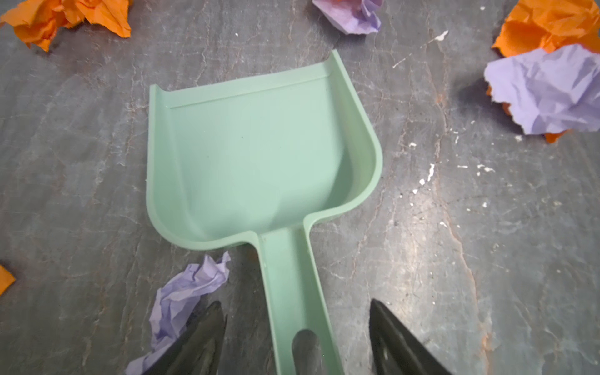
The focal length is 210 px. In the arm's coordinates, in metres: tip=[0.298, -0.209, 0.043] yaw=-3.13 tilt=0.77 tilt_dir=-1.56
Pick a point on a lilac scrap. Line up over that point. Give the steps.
Lilac scrap: pixel (185, 299)
Where the gripper would land: (296, 307)
Offset right in the picture ≈ -0.067 m
Offset up in the picture ≈ 0.001 m
Picture right, in the arm's axes = (cos(yaw), sin(yaw)) = (cos(-3.13), sin(-3.13)) = (-1.000, -0.012)
Picture up, in the arm's axes = (-sin(yaw), cos(yaw)) = (0.012, -1.000)
Move = offset right × picture right + offset up × picture up = -0.067 × (-1.000, -0.012) + 0.001 × (0.012, -1.000) = (0.067, 0.000) m
Goal = tip + move = (0.298, -0.209) + (0.067, 0.000) = (0.365, -0.209) m
Distance to move = √(0.067² + 0.000²) = 0.067 m
Lined up already (within 0.02 m)? 0.067 ≥ 0.02, so no
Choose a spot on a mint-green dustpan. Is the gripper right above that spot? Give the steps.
Mint-green dustpan: pixel (260, 155)
Where the gripper would land: (296, 307)
Offset right in the picture ≈ -0.026 m
Offset up in the picture ≈ 0.089 m
Picture right, in the arm's axes = (cos(yaw), sin(yaw)) = (cos(-3.13), sin(-3.13)) = (-1.000, -0.012)
Picture up, in the arm's axes = (-sin(yaw), cos(yaw)) = (0.012, -1.000)
Move = offset right × picture right + offset up × picture up = -0.026 × (-1.000, -0.012) + 0.089 × (0.012, -1.000) = (0.027, -0.089) m
Goal = tip + move = (0.298, -0.209) + (0.027, -0.089) = (0.325, -0.298) m
Distance to move = √(0.027² + (-0.089)²) = 0.093 m
Lined up (within 0.02 m)? 0.093 ≥ 0.02, so no
